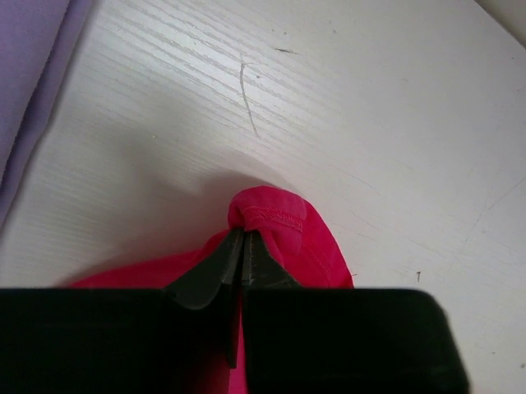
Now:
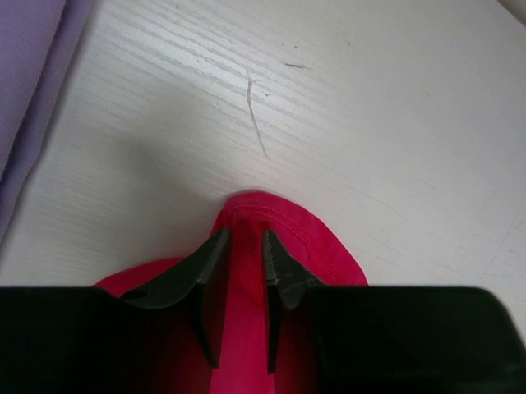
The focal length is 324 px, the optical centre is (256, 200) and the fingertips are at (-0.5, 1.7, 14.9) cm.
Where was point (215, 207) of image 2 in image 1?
[208, 181]
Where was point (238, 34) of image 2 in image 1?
[232, 20]
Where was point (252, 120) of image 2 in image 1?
[244, 100]
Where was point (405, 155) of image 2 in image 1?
[386, 137]
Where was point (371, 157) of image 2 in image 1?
[354, 138]
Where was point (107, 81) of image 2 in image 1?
[110, 59]
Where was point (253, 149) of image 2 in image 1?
[244, 128]
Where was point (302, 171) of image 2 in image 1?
[289, 149]
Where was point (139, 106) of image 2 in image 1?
[139, 84]
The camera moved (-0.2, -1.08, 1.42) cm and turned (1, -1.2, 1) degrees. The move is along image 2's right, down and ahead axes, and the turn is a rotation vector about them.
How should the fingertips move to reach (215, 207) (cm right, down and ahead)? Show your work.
Same point in image 1: (208, 181)
Lens distortion: small
Corrected for the turn = (208, 181) rotated by (-1, 1.2, -1) degrees = (215, 187)
Disparity in y = 187 − 207 = -20 px
Pixels from centre = 187 − 200 = -13 px
Depth = (focal length × move down − pixels from centre × move ahead) ÷ disparity = (324 × (-1.08) − (-13) × 1.42) ÷ (-20) = (-349.92 − (-18.46)) ÷ (-20) = -331.46 ÷ (-20) = 16.6 cm
Right of the camera = (x − centre x) × depth ÷ focal length = (215 − 256) × 16.6 ÷ 324 = -2.1 cm
Down from the camera = (y − centre y) × depth ÷ focal length = (207 − 200) × 16.6 ÷ 324 = 0.4 cm
From the fingertips = (right, down, depth) − fingertips = (-2.1, 0.4, 16.6) − (-0.5, 1.7, 14.9) = (-1.6, -1.3, 1.7) cm
Between the fingers? no
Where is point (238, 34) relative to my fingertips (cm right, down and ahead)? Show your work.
Same point in image 1: (232, 20)
Lens distortion: small
Corrected for the turn = (232, 20) rotated by (-1, 1.2, -1) degrees = (236, 28)
Disparity in y = 28 − 34 = -6 px, too small to triangulate
Depth ≈ 14.7 cm
Right of the camera = (x − centre x) × depth ÷ focal length = (238 − 256) × 14.7 ÷ 324 = -0.8 cm
Down from the camera = (y − centre y) × depth ÷ focal length = (34 − 200) × 14.7 ÷ 324 = -7.5 cm
From the fingertips = (right, down, depth) − fingertips = (-0.8, -7.5, 14.7) − (-0.5, 1.7, 14.9) = (-0.3, -9.2, -0.2) cm
Between the fingers? no
